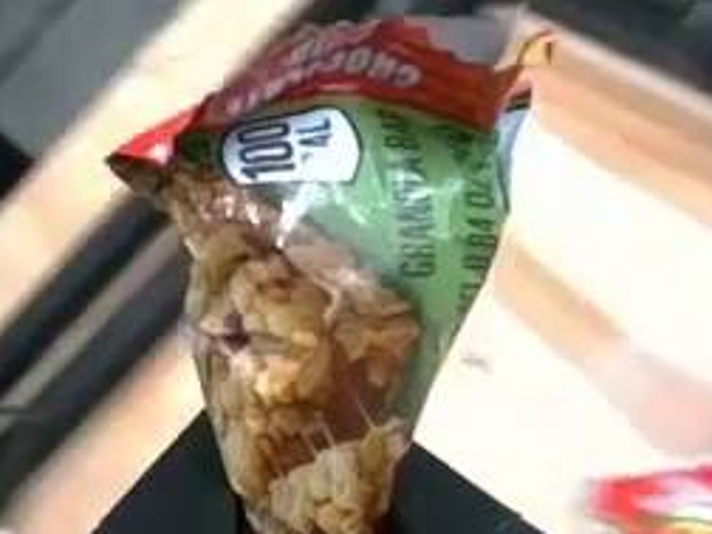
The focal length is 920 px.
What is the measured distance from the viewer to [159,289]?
15.37 inches

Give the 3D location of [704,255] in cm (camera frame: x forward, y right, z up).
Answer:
(29.0, 10.0, 0.3)

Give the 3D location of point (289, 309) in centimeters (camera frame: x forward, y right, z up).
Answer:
(7.5, -0.6, -0.3)

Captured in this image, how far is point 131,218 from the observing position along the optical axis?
414 millimetres

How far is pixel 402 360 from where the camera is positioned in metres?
0.077

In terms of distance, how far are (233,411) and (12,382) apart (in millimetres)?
363

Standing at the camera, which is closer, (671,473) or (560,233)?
(671,473)

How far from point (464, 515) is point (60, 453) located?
0.347 metres

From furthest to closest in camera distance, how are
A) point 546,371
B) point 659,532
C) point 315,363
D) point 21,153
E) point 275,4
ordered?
1. point 21,153
2. point 275,4
3. point 546,371
4. point 659,532
5. point 315,363

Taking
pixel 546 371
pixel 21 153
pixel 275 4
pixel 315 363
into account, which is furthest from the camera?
pixel 21 153

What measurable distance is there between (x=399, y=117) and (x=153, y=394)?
31.8cm

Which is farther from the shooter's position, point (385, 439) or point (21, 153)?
point (21, 153)

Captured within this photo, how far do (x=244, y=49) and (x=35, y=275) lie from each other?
160 millimetres

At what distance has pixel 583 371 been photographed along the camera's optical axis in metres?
0.291

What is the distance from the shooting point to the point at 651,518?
235 millimetres

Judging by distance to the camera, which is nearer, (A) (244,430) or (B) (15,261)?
(A) (244,430)

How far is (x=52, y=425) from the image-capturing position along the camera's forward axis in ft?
1.261

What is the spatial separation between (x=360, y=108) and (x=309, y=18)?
350 millimetres

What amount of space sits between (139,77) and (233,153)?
0.449m

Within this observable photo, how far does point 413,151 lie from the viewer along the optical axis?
7.9 centimetres

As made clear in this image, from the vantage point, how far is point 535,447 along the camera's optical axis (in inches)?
11.22

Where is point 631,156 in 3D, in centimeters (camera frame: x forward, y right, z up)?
(32.0, 8.8, 3.6)

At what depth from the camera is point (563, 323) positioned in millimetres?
301
